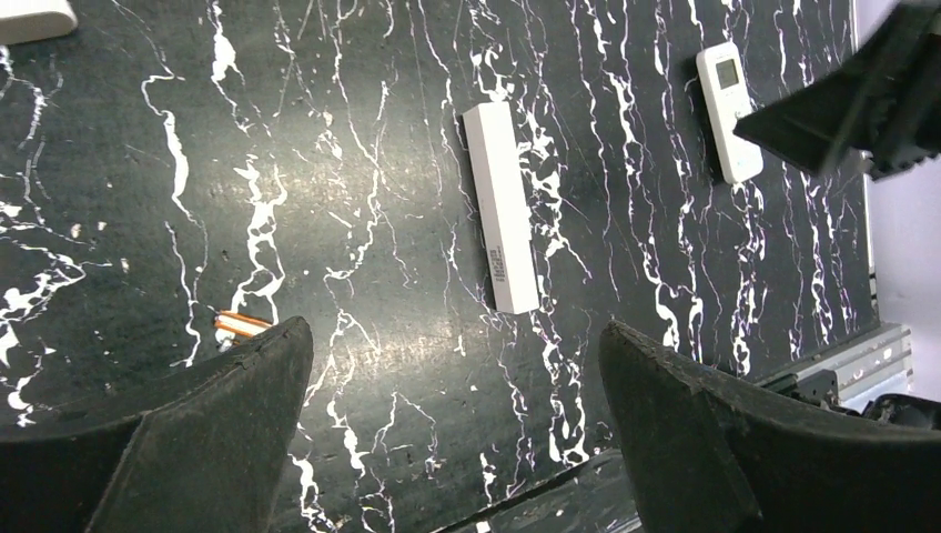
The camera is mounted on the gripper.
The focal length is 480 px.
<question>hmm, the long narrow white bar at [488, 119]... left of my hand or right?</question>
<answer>right</answer>
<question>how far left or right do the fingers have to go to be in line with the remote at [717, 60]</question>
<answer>right: 24.5 cm</answer>
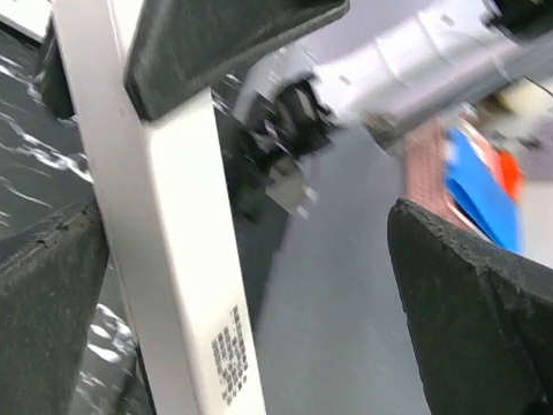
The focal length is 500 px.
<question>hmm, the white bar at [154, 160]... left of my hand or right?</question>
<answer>left</answer>
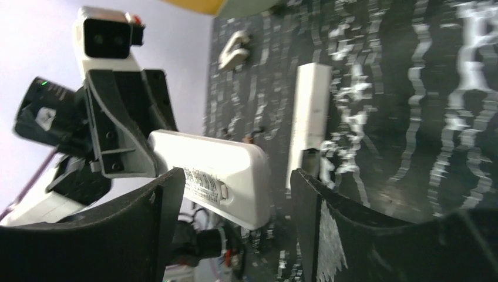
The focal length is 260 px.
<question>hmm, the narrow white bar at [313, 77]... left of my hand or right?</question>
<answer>right</answer>
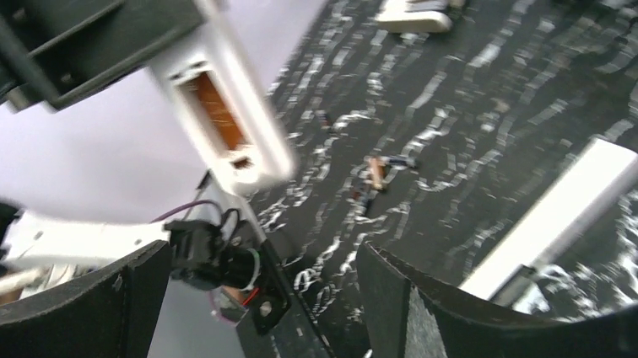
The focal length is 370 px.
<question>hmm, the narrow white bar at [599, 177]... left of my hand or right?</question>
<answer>right</answer>
